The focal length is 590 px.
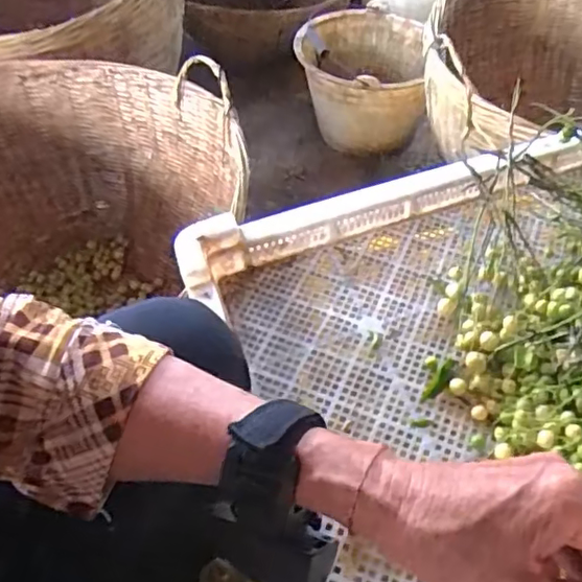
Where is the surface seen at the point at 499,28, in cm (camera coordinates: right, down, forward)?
(44.9, -56.5, 117.1)

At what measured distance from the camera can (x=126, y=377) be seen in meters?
0.315

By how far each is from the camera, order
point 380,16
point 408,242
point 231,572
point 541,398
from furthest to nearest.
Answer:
1. point 380,16
2. point 231,572
3. point 408,242
4. point 541,398

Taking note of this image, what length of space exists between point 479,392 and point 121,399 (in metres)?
0.328

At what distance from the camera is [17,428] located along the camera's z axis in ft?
1.078

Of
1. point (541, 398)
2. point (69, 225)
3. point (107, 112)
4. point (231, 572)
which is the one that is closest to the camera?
point (541, 398)

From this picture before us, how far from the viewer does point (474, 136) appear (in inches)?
33.67

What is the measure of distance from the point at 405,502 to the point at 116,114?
0.866m

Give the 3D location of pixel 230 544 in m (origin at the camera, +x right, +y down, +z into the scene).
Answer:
(-0.029, 0.132, 0.339)

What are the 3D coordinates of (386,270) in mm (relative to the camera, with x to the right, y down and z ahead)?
(103, -23, 623)

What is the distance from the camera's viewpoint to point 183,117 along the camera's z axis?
923mm

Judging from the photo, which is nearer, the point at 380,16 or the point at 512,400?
the point at 512,400

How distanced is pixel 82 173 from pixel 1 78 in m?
0.199

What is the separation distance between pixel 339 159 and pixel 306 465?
3.478 feet

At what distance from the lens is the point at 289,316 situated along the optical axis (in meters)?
0.596

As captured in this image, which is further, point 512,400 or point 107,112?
point 107,112

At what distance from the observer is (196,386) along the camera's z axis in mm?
317

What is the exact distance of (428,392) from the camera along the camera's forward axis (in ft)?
1.751

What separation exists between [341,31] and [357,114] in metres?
0.261

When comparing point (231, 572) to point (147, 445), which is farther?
point (231, 572)

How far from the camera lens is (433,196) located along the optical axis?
0.666 m

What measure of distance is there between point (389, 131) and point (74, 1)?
0.804 meters

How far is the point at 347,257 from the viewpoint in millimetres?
636
